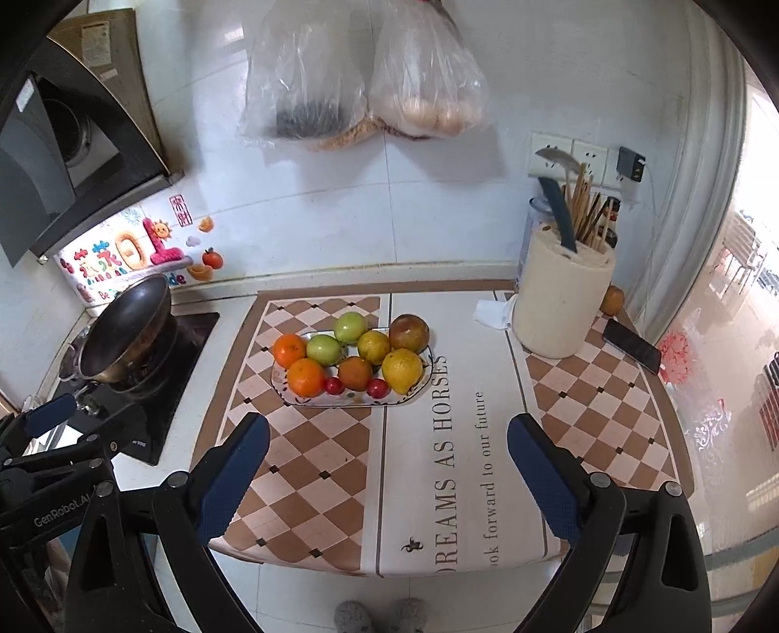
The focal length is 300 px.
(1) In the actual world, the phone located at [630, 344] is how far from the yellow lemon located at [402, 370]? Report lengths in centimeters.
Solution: 48.5
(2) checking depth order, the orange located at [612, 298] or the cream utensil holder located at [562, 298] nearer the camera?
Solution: cream utensil holder
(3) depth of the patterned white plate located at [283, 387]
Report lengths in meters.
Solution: 0.479
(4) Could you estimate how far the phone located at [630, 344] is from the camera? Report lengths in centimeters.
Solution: 47.2
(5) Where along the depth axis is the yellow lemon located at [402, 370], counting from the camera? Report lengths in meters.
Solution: 0.438
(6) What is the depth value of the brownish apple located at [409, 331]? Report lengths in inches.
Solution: 18.3
